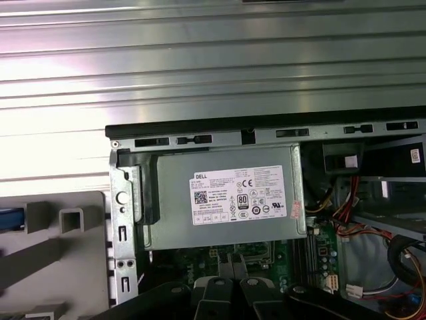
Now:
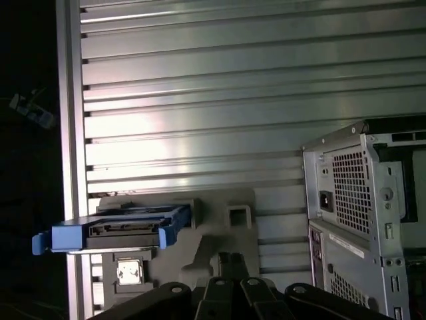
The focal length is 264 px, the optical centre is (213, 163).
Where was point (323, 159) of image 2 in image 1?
hidden
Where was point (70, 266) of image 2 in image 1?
out of view
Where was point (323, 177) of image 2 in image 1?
hidden
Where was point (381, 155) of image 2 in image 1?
[120, 160]
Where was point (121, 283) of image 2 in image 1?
out of view
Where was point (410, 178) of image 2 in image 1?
[149, 182]
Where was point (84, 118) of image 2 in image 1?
out of view
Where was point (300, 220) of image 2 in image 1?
hidden
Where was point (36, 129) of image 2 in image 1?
out of view
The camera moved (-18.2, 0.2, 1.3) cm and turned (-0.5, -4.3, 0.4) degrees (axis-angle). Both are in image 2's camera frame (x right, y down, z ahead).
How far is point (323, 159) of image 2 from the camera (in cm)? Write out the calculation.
In image 1: hidden, so can't triangulate
Depth ≈ 32.5 cm
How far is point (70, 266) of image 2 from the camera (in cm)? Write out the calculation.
In image 1: out of view, so can't triangulate
Depth ≈ 37.5 cm
